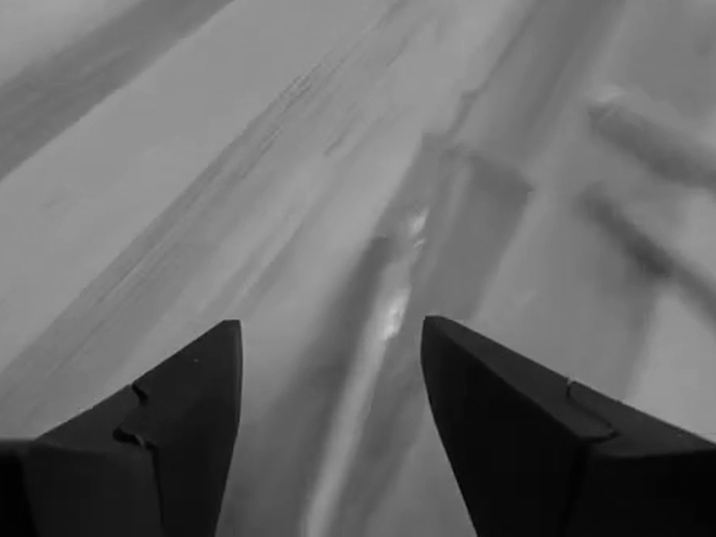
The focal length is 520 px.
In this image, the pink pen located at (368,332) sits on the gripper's right.
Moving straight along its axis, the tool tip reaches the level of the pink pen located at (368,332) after 0.02 m.
